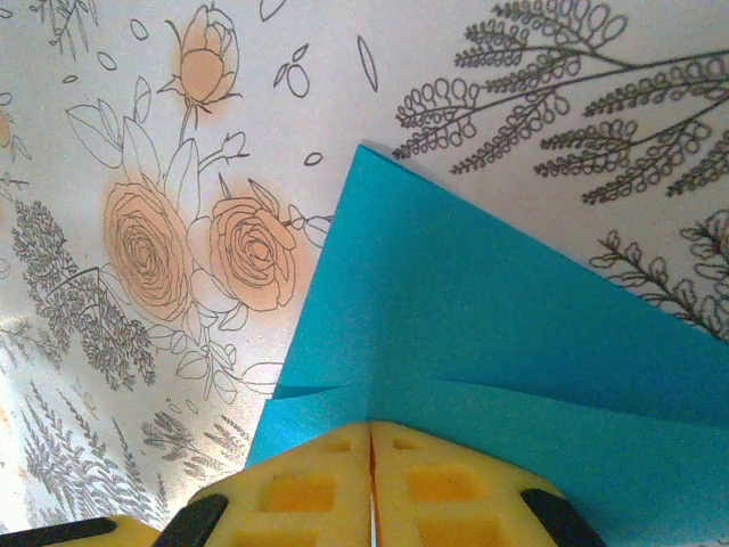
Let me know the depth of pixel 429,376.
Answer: 3.1 inches.
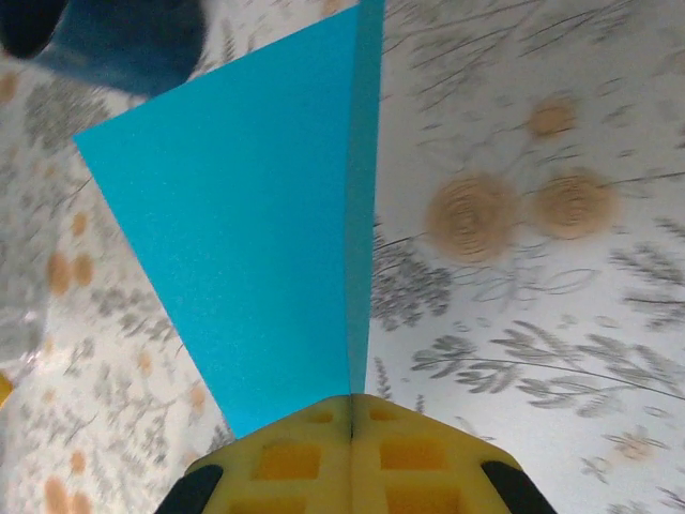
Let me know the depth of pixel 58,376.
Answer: 14.5 inches.
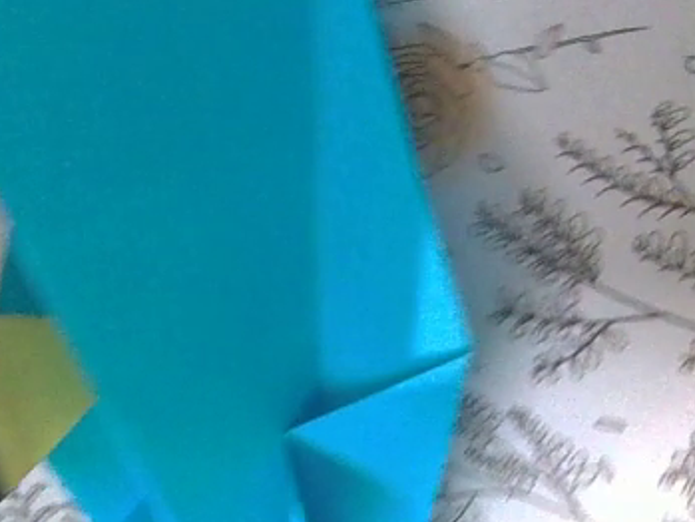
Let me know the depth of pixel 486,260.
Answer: 5.7 inches.
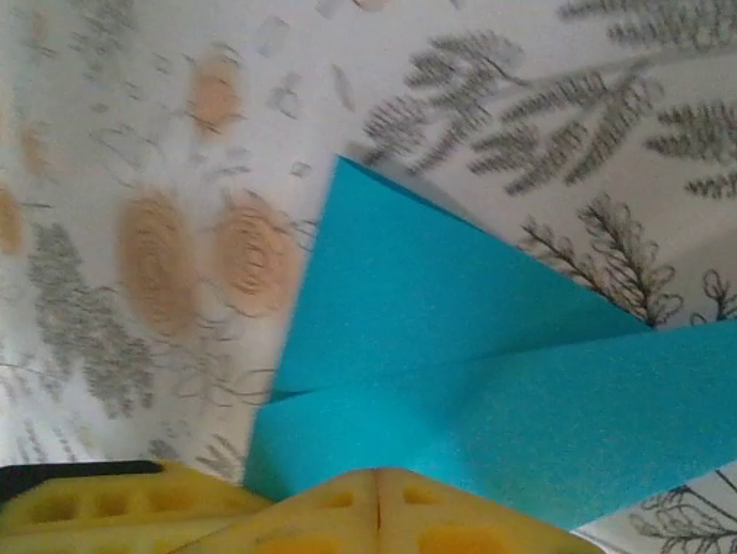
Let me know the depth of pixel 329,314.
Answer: 4.6 inches.
